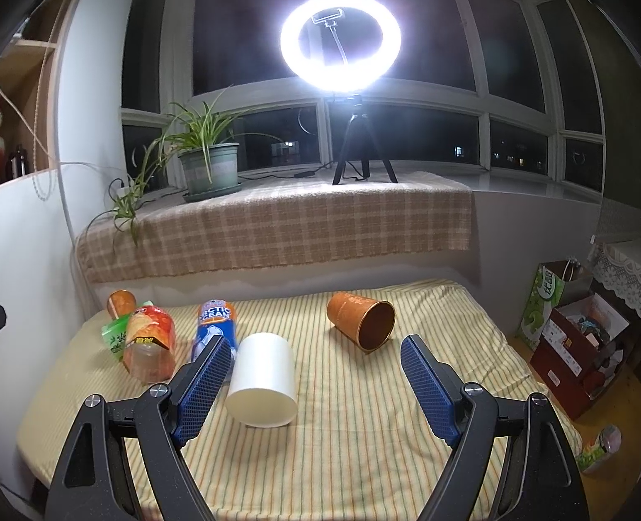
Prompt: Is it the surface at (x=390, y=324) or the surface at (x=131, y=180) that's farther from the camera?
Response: surface at (x=131, y=180)

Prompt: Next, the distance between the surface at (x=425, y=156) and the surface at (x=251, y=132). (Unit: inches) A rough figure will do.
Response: 34

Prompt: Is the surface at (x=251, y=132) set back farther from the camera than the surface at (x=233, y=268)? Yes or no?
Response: Yes.

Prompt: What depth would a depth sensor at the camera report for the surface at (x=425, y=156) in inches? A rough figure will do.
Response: 46

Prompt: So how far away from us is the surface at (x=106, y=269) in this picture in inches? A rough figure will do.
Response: 18

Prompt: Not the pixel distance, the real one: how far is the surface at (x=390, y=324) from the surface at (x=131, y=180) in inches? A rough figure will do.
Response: 33

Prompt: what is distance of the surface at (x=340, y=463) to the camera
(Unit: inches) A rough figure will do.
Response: 7

